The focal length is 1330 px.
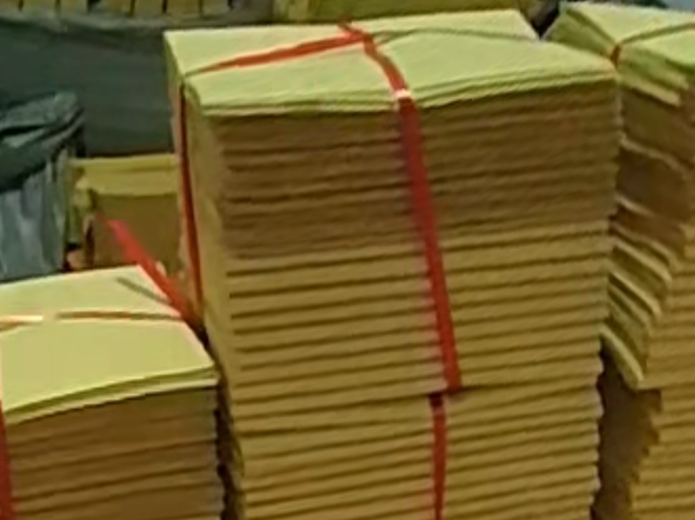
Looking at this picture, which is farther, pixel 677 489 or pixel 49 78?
pixel 49 78

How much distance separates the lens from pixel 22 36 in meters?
2.471

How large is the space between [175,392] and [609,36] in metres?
0.243

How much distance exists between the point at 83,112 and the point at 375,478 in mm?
1854

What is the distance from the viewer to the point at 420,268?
0.513m

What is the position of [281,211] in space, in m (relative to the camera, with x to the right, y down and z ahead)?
(-0.024, -0.018, 0.489)

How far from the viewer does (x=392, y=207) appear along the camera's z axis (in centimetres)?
49.6

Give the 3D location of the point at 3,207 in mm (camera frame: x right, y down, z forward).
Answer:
(-589, -89, 2325)

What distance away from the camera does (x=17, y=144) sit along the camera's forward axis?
2.293m

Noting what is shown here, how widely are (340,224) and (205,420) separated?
0.097m

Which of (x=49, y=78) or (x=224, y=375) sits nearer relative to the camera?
(x=224, y=375)

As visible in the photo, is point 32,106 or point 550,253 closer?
point 550,253

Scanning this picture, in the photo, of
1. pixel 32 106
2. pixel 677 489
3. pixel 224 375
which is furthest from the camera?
pixel 32 106

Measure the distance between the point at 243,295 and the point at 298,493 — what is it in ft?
0.311

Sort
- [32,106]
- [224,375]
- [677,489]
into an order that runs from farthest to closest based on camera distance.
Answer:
[32,106] → [677,489] → [224,375]

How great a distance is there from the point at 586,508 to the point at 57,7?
216.9 cm

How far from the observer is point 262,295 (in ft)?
1.661

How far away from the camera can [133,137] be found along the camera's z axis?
2302 mm

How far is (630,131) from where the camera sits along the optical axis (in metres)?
0.525

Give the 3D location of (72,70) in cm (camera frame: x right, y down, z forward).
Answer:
(-47.2, -32.5, 234.1)

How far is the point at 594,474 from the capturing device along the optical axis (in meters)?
0.579

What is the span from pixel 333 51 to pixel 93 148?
1.876m

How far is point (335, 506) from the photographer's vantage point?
21.72 inches
